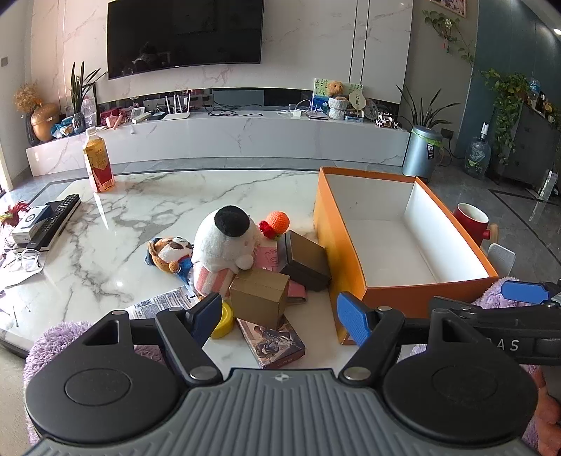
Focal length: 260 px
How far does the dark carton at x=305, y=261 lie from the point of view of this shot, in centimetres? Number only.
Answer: 34
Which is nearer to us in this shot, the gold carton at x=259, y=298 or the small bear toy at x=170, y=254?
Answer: gold carton
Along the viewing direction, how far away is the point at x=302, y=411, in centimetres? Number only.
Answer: 5
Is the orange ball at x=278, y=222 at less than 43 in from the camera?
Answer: yep
